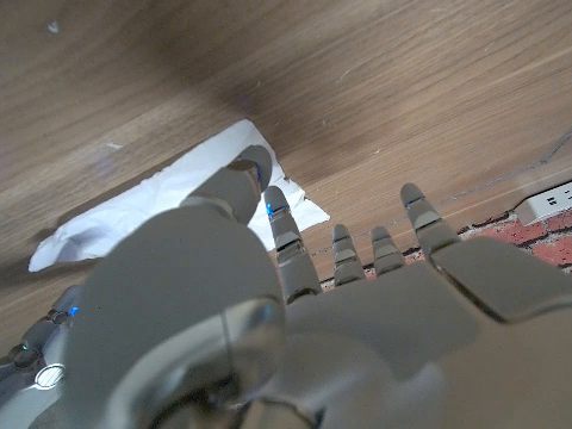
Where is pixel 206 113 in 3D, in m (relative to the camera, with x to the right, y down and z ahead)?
(-0.043, -0.052, 0.157)

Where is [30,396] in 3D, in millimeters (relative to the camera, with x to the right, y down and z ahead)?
(-174, 116, 203)

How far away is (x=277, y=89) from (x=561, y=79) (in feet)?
0.793

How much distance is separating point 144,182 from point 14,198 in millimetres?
73

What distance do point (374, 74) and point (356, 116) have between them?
31 mm

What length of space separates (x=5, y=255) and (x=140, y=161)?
154mm

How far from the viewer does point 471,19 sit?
13.7cm

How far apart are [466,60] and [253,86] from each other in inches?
5.38

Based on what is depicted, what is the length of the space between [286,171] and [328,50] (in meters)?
0.098

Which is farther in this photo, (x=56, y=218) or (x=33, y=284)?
(x=33, y=284)

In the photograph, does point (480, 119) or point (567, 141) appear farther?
point (567, 141)

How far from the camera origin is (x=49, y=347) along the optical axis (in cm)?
21.7

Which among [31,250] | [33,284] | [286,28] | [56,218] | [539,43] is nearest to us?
[286,28]

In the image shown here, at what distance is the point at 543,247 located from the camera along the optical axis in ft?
1.753

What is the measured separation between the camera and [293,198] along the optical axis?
0.261 m

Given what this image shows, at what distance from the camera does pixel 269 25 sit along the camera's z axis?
0.122m

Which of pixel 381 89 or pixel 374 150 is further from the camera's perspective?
pixel 374 150

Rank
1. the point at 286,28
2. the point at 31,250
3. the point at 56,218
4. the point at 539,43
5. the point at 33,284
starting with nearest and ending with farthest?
the point at 286,28
the point at 539,43
the point at 56,218
the point at 31,250
the point at 33,284

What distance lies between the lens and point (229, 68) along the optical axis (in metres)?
0.136

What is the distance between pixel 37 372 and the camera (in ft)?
0.679

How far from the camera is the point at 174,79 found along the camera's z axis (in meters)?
0.136

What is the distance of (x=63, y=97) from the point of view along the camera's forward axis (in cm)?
13.4

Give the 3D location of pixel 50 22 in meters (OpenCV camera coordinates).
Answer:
(-0.084, -0.064, 0.109)
